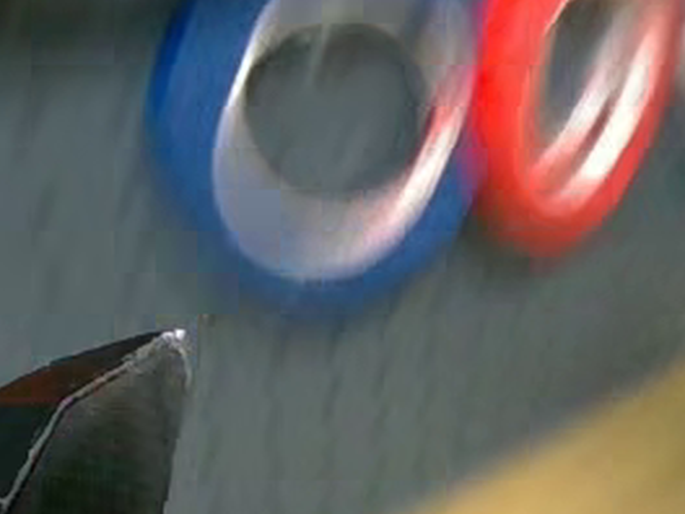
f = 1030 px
- Would you say pixel (310,450) or pixel (167,50) is farther from the camera?
- Pixel (310,450)
- Please report the distance between the lens and pixel (528,440).
- 46 cm
- How far away does pixel (636,390) sit from the point where this was shot?
- 51 cm
- Say the depth of pixel (346,336).
- 35 cm
